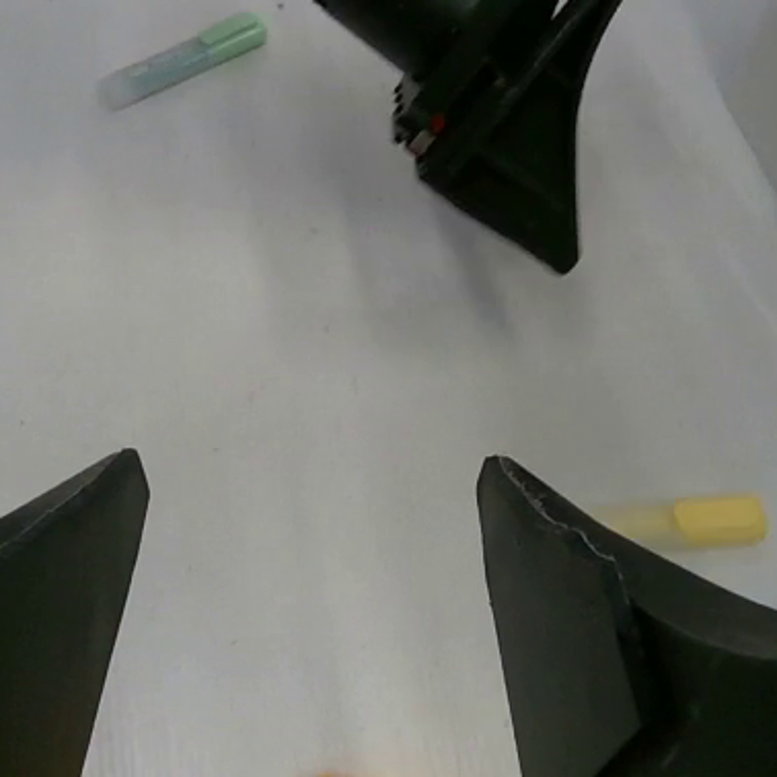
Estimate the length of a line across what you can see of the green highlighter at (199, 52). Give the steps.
Physical size ≈ 11.8 cm
Edge pixels: (100, 100), (262, 23)
Size in pixels = sqrt((262 - 100)^2 + (100 - 23)^2) = 179 px
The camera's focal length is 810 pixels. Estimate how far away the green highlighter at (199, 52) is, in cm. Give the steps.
Depth = focal length * physical size / size in pixels = 810 * 11.8 / 179 = 53.4 cm
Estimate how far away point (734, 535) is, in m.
0.371
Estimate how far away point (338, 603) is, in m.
0.370
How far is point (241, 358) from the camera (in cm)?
43.0
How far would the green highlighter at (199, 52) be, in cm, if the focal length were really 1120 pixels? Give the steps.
Depth = focal length * physical size / size in pixels = 1120 * 11.8 / 179 = 73.8 cm
